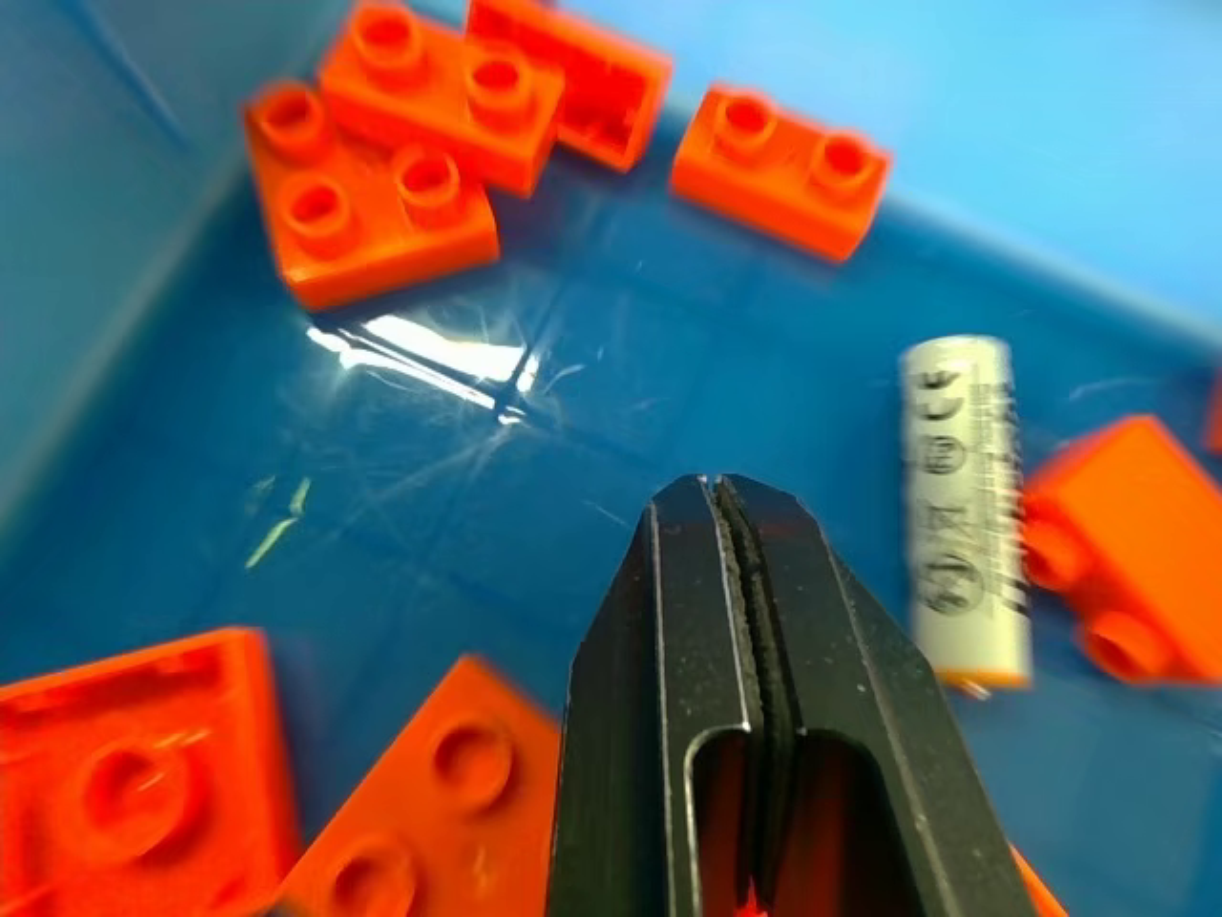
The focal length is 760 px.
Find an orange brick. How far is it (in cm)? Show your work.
Pixel: (1129, 547)
Opposite edges: (1121, 421), (1121, 679)
Size in the image = 679 - 421 = 258 px
Physical size ~ 3.7 cm
Distance = focal length * physical size / size in the image = 760 * 3.7 / 258 = 10.9 cm
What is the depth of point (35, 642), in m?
0.103
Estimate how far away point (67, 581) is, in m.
0.106
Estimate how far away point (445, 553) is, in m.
0.113
